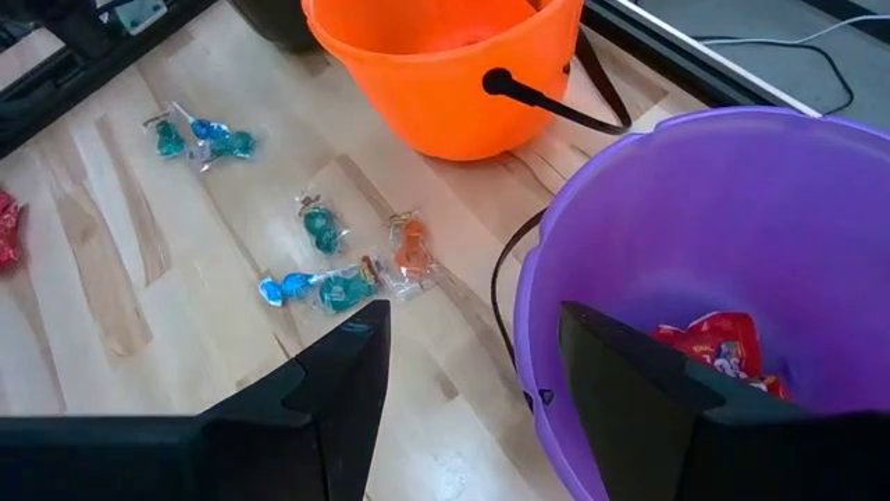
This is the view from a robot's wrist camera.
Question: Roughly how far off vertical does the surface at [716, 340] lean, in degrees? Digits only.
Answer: 64

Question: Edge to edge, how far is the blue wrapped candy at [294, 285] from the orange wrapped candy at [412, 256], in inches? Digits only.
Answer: 2.2

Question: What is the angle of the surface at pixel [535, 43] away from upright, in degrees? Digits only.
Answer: 8

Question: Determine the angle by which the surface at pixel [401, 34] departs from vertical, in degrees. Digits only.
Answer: 10

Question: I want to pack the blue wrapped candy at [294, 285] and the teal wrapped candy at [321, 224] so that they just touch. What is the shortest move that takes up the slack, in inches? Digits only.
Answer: 0.8

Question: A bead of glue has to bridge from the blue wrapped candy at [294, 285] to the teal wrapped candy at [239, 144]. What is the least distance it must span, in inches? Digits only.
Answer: 5.4

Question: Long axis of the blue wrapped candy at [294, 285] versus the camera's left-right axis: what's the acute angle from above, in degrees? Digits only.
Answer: 4

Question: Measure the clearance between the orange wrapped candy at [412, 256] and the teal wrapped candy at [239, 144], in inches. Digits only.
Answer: 6.6

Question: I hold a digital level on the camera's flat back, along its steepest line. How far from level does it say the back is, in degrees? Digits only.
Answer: 25

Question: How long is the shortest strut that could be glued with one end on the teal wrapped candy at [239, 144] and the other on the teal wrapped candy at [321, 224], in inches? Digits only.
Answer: 3.8

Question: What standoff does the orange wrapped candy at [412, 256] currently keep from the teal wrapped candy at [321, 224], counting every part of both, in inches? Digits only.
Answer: 1.8

